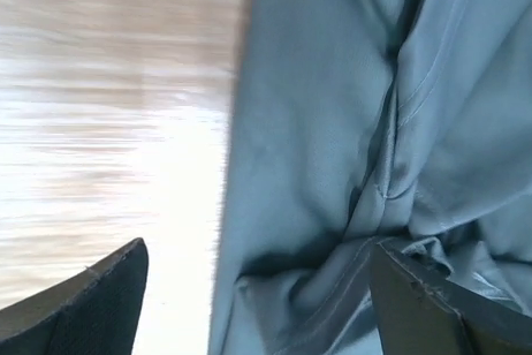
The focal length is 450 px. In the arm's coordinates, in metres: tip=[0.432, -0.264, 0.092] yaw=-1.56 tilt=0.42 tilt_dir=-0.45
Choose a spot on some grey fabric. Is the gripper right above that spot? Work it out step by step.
Grey fabric: pixel (438, 89)
Spot straight below the gripper: (230, 155)
Offset right in the picture ≈ 0.093 m
Offset up in the picture ≈ 0.032 m
Picture right, in the arm's axes = (cos(yaw), sin(yaw)) = (cos(-1.56), sin(-1.56)) = (0.011, -1.000)
Picture up, in the arm's axes = (-sin(yaw), cos(yaw)) = (1.000, 0.011)
Move = offset right × picture right + offset up × picture up = 0.093 × (0.011, -1.000) + 0.032 × (1.000, 0.011) = (0.033, -0.093) m
Goal = tip + move = (0.432, -0.264) + (0.033, -0.093) = (0.465, -0.357) m
Length of the move = √(0.033² + (-0.093)²) = 0.099 m
Lined up (within 0.02 m)? 0.099 ≥ 0.02, so no
